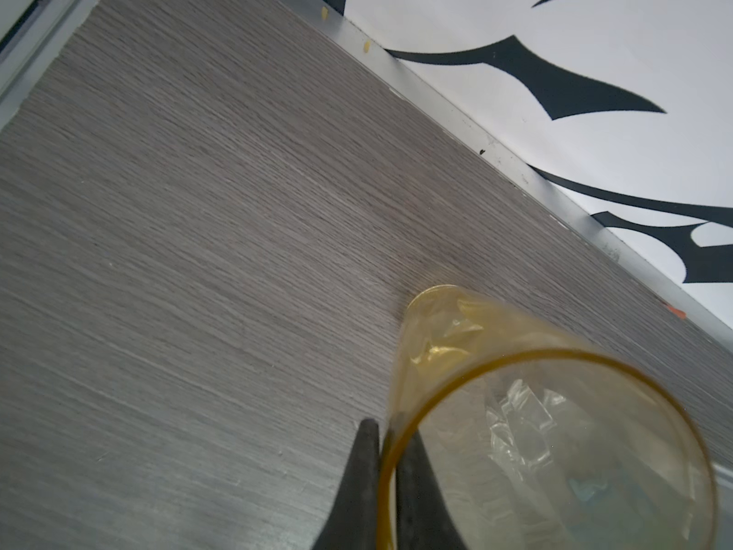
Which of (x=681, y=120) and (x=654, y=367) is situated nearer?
(x=681, y=120)

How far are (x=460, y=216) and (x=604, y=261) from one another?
13.9cm

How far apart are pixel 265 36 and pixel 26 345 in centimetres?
21.7

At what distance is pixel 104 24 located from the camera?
0.184 meters

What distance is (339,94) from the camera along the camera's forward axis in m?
0.210

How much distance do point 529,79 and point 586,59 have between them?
34mm

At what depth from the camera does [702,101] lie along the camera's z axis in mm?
160

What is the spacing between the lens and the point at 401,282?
0.218 m

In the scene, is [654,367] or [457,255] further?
[654,367]

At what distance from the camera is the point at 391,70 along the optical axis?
232mm

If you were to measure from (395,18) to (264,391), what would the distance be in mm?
259

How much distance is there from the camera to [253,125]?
0.656 feet

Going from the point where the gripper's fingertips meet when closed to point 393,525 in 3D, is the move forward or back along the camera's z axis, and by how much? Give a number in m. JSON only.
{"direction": "back", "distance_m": 0.021}

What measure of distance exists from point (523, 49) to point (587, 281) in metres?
0.176

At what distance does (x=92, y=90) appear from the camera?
0.184m

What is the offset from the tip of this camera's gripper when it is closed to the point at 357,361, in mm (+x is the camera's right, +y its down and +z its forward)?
(-10, 8, 117)

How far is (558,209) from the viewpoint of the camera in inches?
10.29

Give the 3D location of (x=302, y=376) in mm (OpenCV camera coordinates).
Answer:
(-41, 62, 206)

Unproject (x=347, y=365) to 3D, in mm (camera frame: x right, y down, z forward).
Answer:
(-12, 56, 211)

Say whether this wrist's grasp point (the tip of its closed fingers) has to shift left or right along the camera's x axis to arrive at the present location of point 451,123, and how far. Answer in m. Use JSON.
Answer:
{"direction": "right", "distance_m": 0.063}

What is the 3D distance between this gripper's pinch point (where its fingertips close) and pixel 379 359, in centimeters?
12.0

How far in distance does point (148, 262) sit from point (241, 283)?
2.07 inches

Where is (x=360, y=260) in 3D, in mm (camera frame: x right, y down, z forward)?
(-3, -10, 213)

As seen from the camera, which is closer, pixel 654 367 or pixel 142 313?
pixel 142 313

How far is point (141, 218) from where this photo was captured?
7.43 inches
